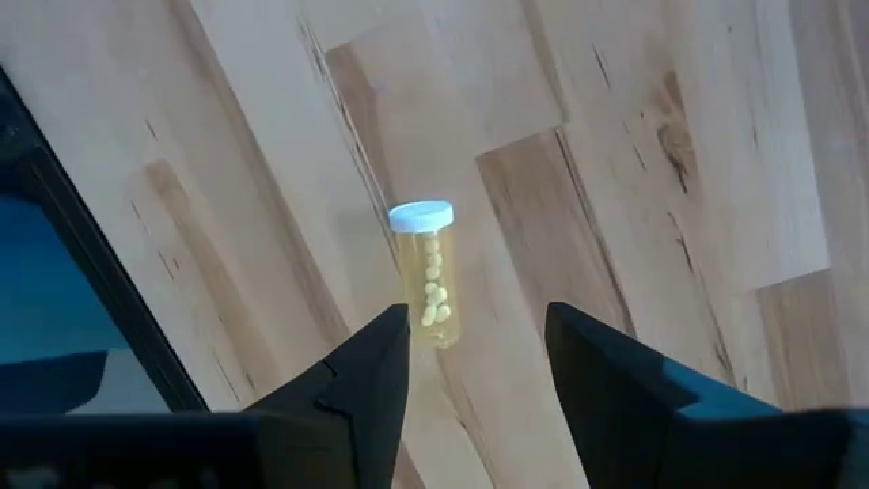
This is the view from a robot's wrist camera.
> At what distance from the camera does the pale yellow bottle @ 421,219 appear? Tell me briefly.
The z-distance from the camera to the pale yellow bottle @ 421,219 is 0.187 m.
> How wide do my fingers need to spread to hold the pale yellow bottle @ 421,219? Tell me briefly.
The width across the pale yellow bottle @ 421,219 works out to 0.023 m.
